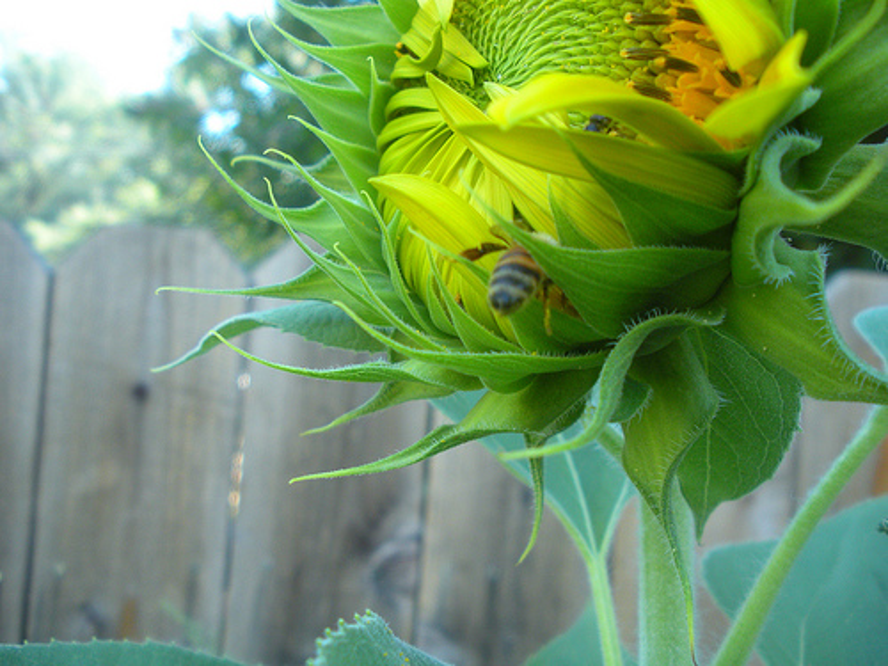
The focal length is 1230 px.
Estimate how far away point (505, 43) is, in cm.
33.7
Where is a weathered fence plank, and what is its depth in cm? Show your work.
Location: (135, 444)
Edges: (125, 633), (146, 228)
Size in the image = sqrt((146 - 125)^2 + (633 - 228)^2) = 406 px
True size ≈ 27.3 cm
Distance from the camera = focal length * true size / size in the image = 1230 * 27.3 / 406 = 82.7 cm
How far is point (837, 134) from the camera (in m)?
0.272
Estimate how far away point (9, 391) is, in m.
0.826
